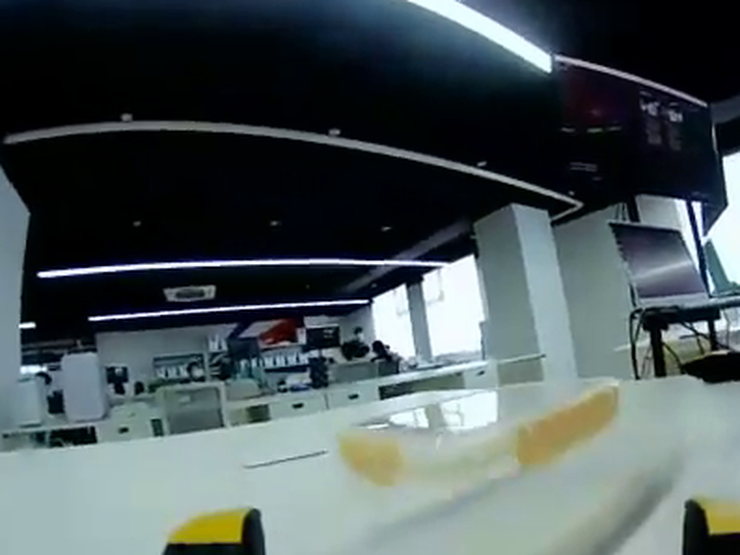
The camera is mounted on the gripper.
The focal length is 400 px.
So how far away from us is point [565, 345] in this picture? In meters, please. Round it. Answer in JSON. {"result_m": 3.96}
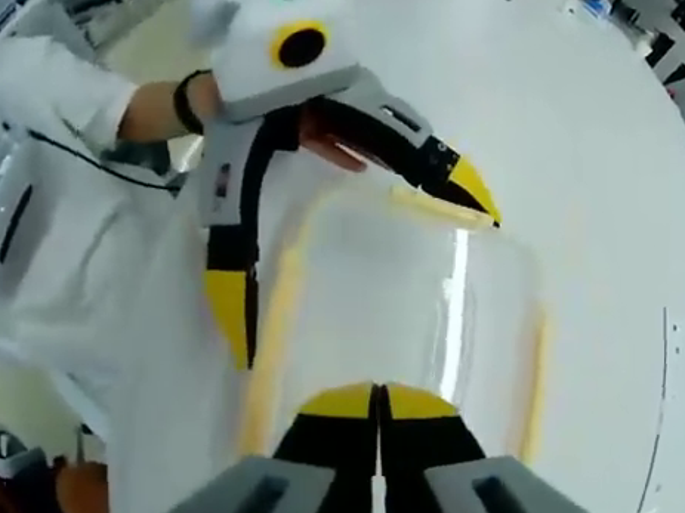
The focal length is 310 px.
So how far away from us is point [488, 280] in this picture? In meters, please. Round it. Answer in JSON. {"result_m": 0.22}
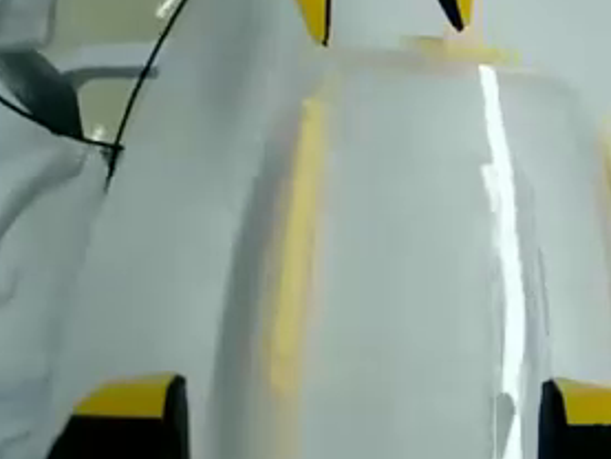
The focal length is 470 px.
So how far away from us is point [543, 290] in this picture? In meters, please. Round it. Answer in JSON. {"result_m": 0.22}
